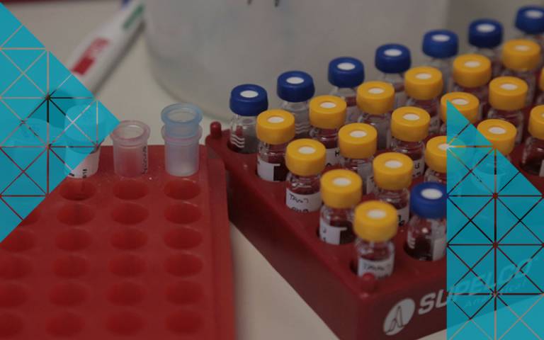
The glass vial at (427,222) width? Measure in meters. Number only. 0.010
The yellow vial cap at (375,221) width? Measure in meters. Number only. 0.012
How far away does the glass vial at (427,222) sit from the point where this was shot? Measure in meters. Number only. 0.384
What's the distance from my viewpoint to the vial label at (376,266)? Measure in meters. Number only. 0.369
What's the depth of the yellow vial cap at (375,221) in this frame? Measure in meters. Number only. 0.362
